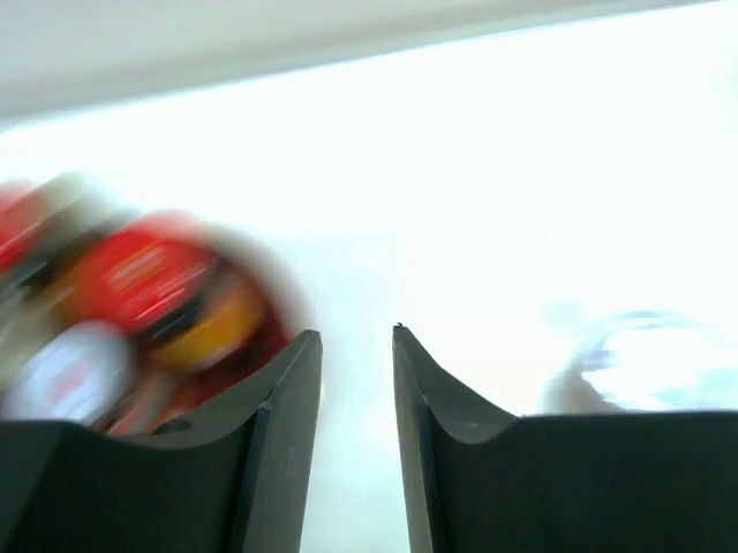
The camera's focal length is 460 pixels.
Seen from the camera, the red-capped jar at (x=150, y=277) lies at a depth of 10 in.
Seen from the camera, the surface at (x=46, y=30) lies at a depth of 18 in.
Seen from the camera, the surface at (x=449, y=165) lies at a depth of 16 in.
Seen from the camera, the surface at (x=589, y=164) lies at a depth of 15 in.
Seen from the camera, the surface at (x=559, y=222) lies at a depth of 15 in.
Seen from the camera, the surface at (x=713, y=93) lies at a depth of 16 in.
